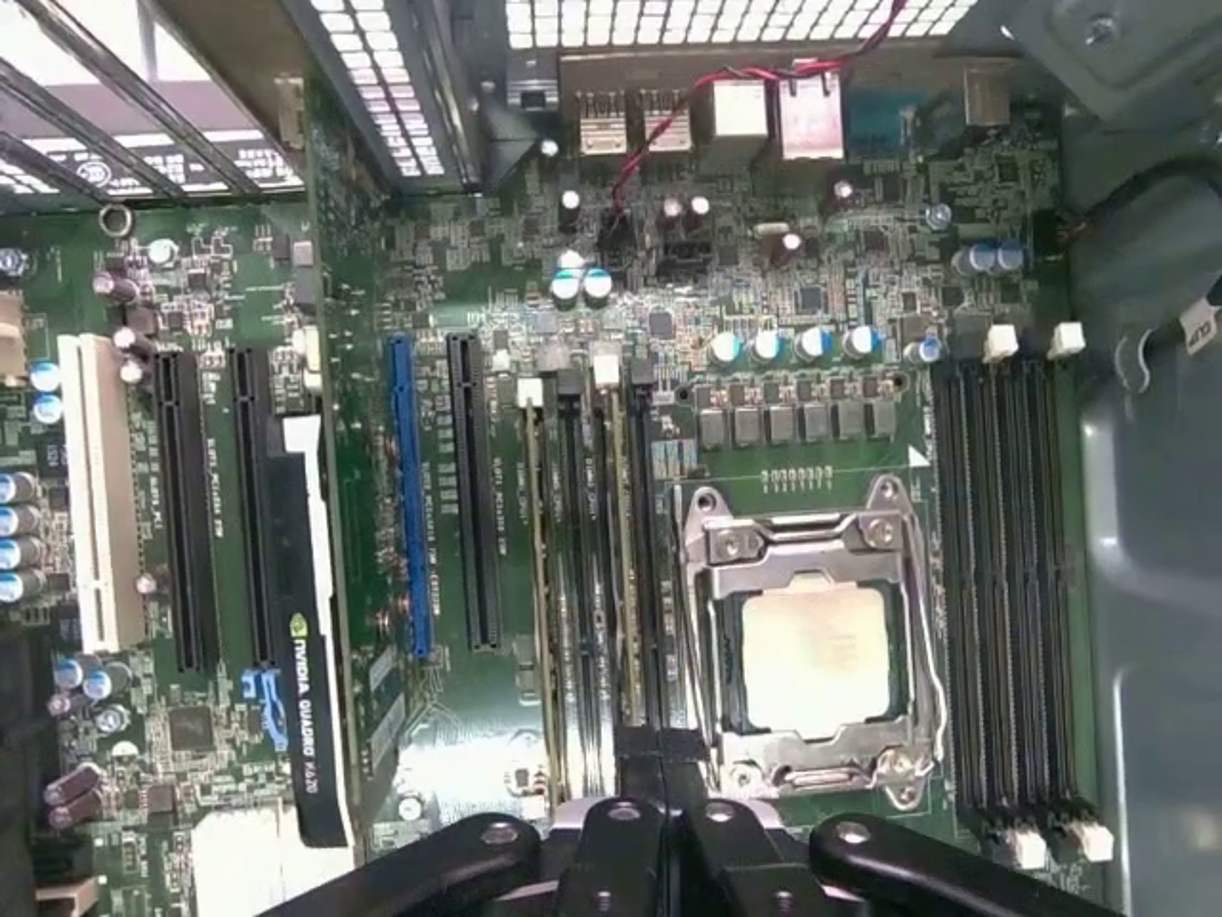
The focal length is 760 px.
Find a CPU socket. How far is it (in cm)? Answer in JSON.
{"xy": [816, 692], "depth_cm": 22.2}
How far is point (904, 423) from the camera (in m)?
0.230
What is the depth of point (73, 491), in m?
0.200
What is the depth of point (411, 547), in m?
0.211
